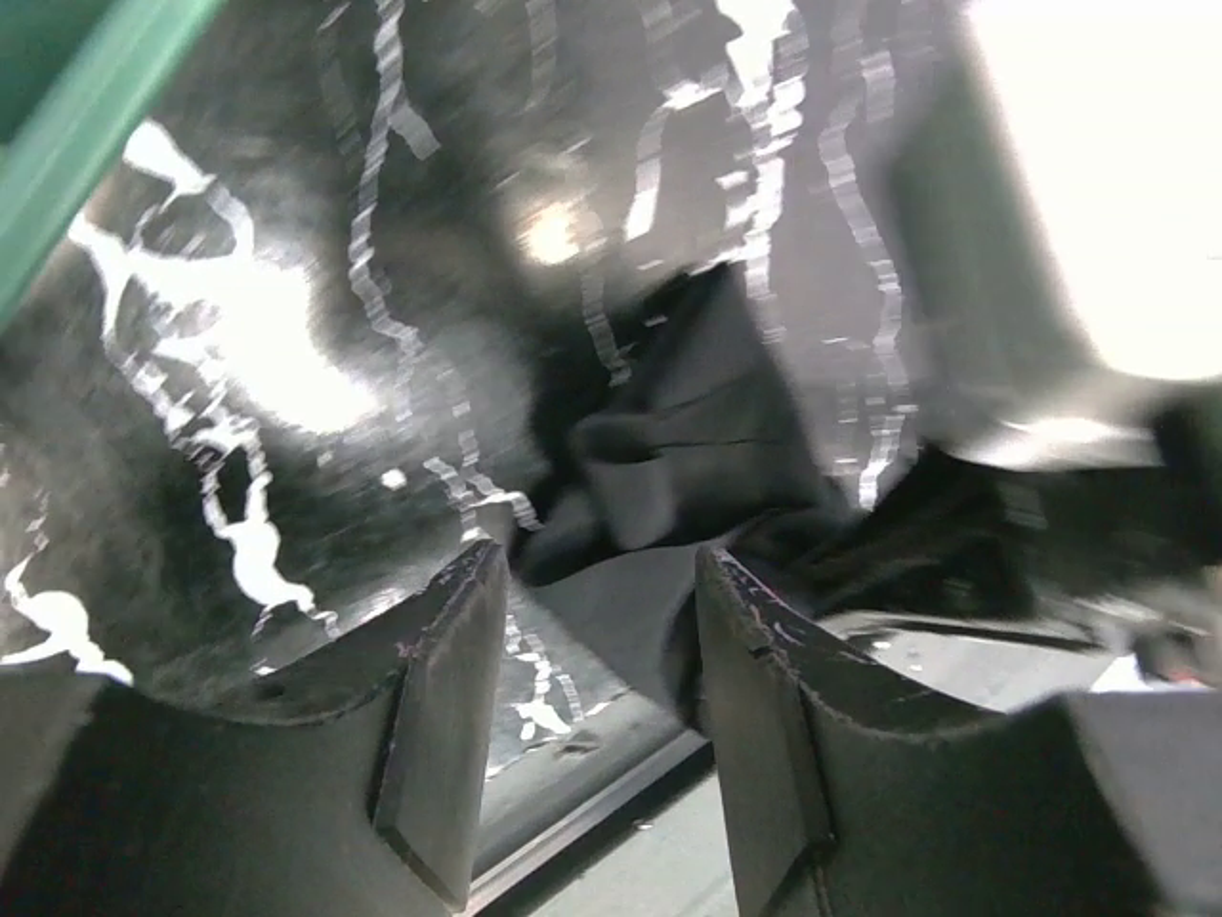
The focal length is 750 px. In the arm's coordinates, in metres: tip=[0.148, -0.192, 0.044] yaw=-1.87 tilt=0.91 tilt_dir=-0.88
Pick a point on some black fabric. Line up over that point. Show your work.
Black fabric: at (694, 449)
Going straight down, the gripper lands at: (519, 527)
Offset right in the image ≈ 0.047 m
Offset up in the image ≈ 0.017 m
Image right, in the arm's axes = (cos(yaw), sin(yaw)) = (cos(-1.87), sin(-1.87)) = (-0.295, -0.956)
Image up, in the arm's axes = (-sin(yaw), cos(yaw)) = (0.956, -0.295)
Move = offset right · image right + offset up · image up = 0.047 · (-0.295, -0.956) + 0.017 · (0.956, -0.295) = (0.002, -0.050) m
New position = tip + move = (0.148, -0.192) + (0.002, -0.050) = (0.150, -0.242) m
Distance to move = √(0.002² + (-0.050)²) = 0.050 m
Lined up already (within 0.02 m)? 0.050 ≥ 0.02, so no
